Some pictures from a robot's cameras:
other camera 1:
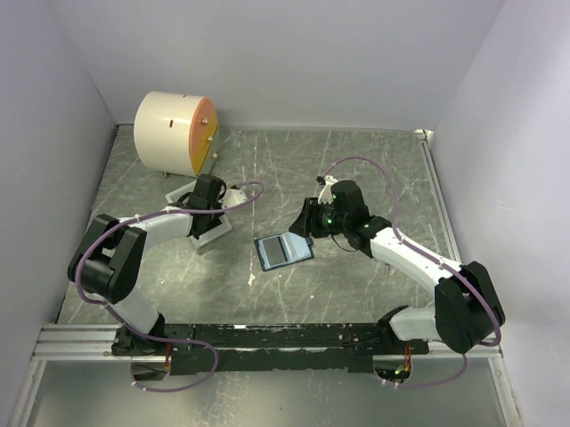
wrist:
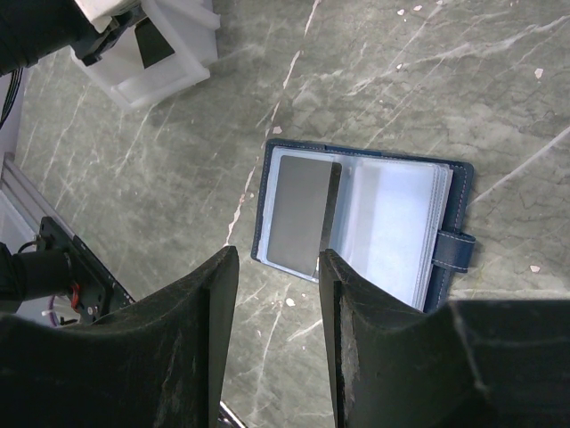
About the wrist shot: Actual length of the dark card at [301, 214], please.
The actual length of the dark card at [301, 214] is close to 0.084 metres.
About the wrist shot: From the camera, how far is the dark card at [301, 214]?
Seen from the camera, the dark card at [301, 214] lies at a depth of 0.263 metres.
